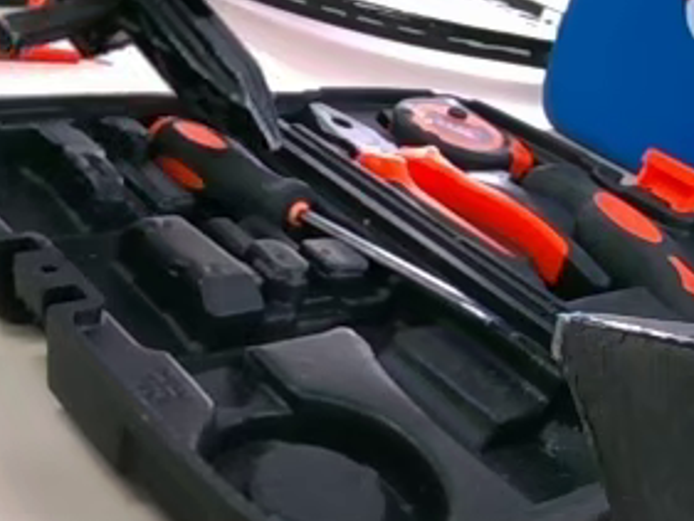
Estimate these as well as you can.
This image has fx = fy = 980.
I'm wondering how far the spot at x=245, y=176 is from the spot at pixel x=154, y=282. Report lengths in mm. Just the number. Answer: 69
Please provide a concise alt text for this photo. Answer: An open black toolbox holds several hand tools with orange and black handles, with a blue object in the background.
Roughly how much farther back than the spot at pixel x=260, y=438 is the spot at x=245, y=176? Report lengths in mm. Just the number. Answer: 99
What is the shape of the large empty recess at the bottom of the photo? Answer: The recess has a rounded, roughly circular shape.
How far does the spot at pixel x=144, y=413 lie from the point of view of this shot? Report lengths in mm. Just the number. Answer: 212
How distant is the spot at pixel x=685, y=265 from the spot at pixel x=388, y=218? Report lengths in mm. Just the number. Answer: 103
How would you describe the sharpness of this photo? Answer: The photo is somewhat soft and blurry, with fine details smeared.
